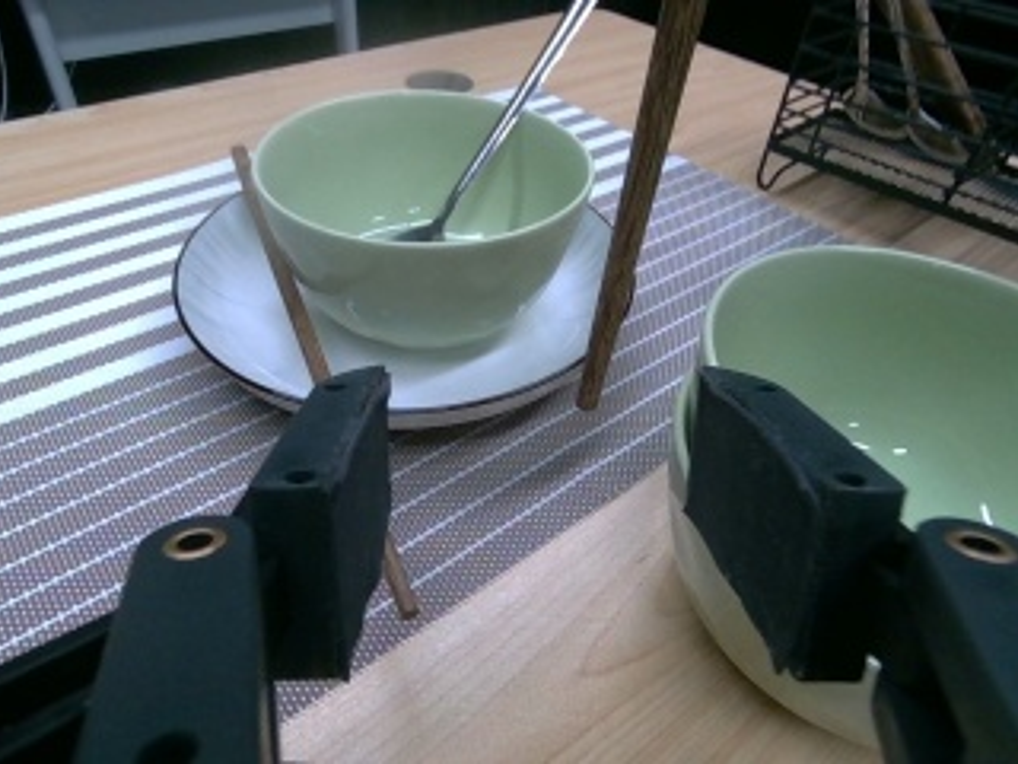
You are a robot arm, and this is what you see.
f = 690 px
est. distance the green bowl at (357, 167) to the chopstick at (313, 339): 0.098 metres
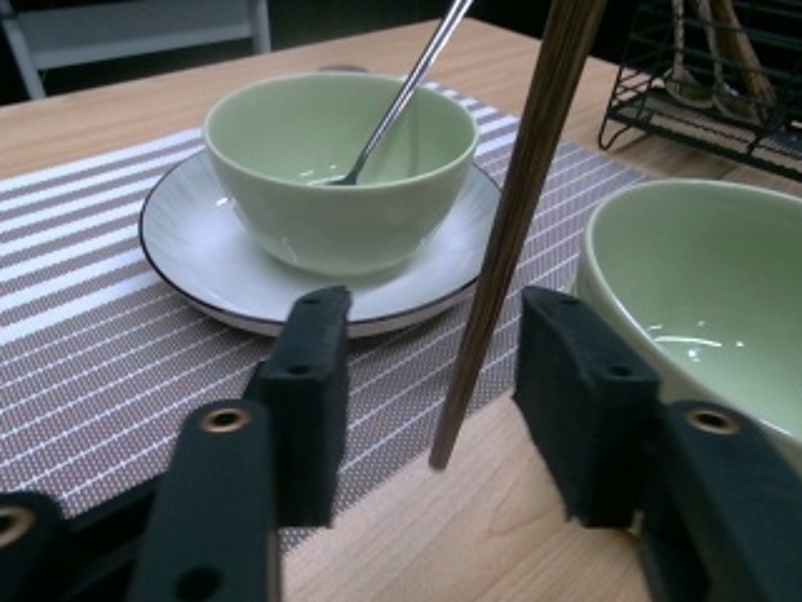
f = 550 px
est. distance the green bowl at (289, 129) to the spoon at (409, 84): 0.066 metres
